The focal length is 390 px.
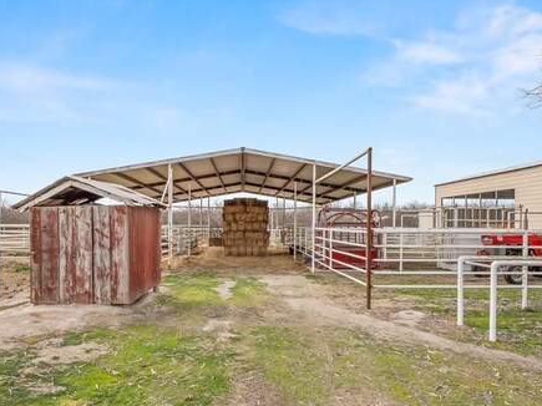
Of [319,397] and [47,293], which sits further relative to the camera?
[47,293]

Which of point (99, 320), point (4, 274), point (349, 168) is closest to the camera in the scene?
point (99, 320)

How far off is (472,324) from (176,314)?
4.12 meters

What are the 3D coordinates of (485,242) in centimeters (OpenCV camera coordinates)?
(606, 116, 1178)

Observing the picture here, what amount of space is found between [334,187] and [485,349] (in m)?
12.2

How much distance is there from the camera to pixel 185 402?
8.81 ft

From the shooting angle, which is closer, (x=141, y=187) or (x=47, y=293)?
(x=47, y=293)

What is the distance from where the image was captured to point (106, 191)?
5.83 metres

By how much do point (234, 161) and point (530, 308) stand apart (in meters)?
9.18

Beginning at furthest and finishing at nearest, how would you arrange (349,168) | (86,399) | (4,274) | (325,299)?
(349,168), (4,274), (325,299), (86,399)

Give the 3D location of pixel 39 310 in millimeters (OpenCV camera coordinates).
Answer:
(-3187, 1480, 5032)

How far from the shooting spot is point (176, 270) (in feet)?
35.5

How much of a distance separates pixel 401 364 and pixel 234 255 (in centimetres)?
1330

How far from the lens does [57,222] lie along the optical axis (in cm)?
535

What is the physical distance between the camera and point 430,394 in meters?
3.10

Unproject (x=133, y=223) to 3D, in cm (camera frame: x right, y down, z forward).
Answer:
(-210, 32, 581)

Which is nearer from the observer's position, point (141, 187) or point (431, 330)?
point (431, 330)

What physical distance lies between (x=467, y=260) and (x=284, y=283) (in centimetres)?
409

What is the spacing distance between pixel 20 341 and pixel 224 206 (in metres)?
13.7

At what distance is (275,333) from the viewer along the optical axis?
4.72m

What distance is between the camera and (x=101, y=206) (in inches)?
213

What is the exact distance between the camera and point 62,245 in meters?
5.39

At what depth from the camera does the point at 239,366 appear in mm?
3487
